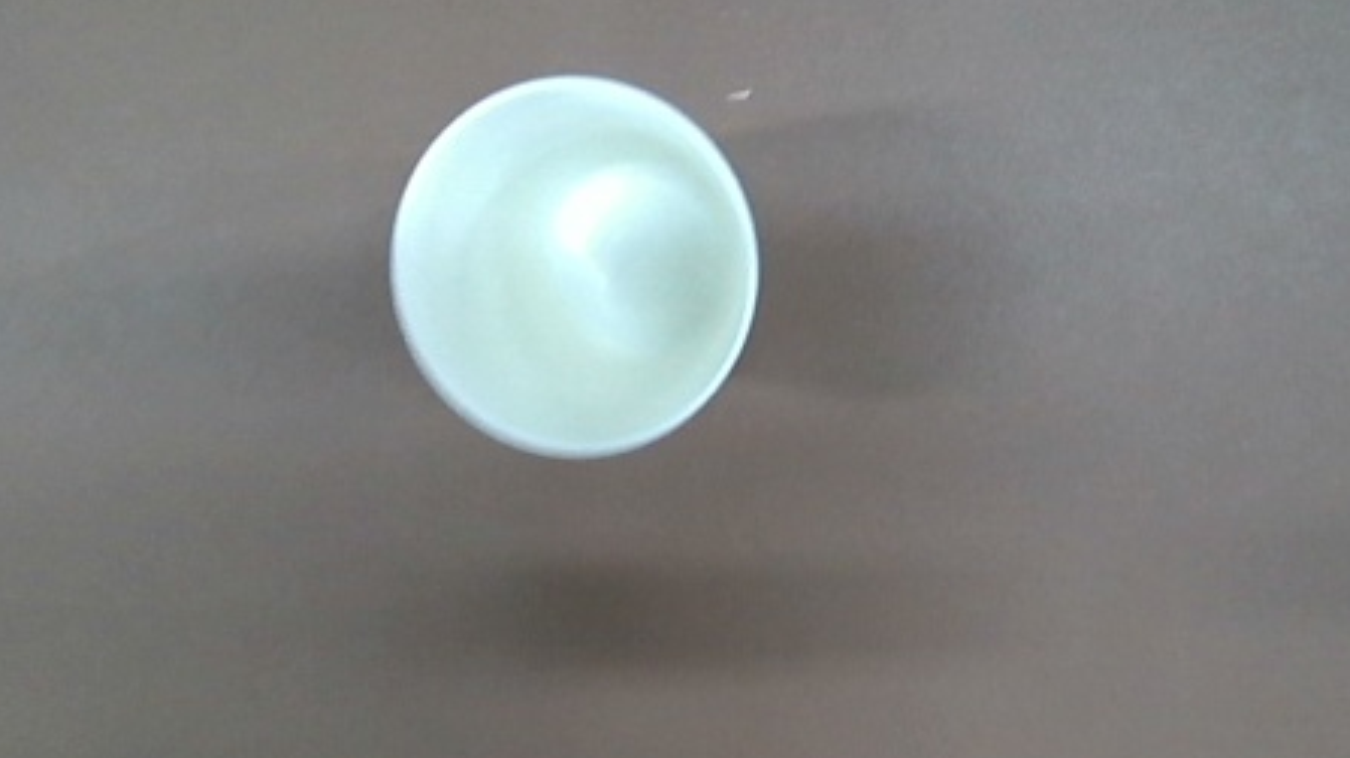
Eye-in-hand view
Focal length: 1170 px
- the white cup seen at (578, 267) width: 7.6 centimeters
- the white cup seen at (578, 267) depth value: 32.0 centimeters
